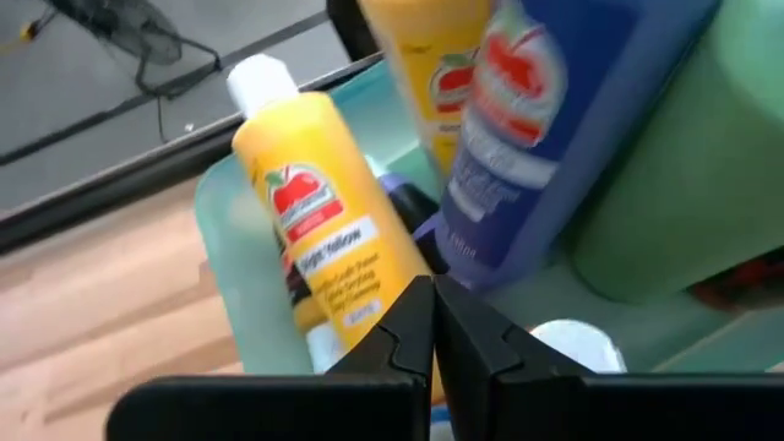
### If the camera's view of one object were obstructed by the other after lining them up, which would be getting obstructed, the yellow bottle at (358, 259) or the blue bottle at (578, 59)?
the yellow bottle

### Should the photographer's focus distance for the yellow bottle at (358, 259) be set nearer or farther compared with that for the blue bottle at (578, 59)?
farther

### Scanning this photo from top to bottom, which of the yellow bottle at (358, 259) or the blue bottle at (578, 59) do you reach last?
the yellow bottle

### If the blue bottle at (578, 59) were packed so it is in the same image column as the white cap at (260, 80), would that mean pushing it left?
yes

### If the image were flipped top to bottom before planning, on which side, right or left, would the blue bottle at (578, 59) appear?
right

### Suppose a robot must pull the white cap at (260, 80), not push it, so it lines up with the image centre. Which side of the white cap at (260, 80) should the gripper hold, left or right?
right

